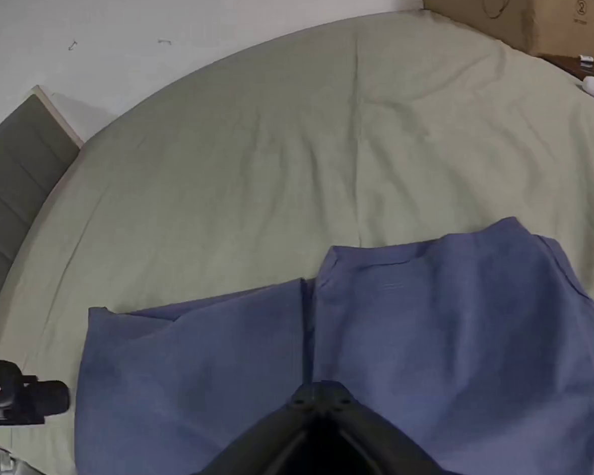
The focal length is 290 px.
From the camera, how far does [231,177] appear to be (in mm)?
347

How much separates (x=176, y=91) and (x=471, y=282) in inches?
37.17

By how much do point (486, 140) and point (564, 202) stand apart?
10.9 cm

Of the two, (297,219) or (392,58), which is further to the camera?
(392,58)

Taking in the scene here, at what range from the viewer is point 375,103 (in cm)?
35.6

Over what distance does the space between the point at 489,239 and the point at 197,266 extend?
0.837 feet

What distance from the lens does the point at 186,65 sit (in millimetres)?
906

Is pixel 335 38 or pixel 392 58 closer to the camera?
pixel 392 58

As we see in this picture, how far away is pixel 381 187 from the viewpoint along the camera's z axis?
257 mm

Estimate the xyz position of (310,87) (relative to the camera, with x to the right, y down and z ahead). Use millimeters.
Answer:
(19, -255, 448)

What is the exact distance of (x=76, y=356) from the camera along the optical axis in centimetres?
26.2

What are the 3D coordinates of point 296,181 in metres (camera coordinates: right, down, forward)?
(-0.001, -0.060, 0.301)

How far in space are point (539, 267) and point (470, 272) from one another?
4.7cm

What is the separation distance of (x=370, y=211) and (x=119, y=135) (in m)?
0.841

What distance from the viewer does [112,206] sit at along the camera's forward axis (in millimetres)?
440

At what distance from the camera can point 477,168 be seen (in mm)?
236

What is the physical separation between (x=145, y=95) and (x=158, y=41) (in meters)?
0.228

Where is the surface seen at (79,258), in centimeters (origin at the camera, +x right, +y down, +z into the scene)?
(-35.9, 2.5, 38.6)

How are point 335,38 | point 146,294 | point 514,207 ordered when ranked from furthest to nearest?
point 335,38 → point 146,294 → point 514,207

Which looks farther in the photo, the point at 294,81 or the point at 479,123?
the point at 294,81

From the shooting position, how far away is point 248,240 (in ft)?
0.889

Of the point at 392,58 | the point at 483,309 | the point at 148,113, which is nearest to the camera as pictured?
the point at 483,309

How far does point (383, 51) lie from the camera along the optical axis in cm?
48.7
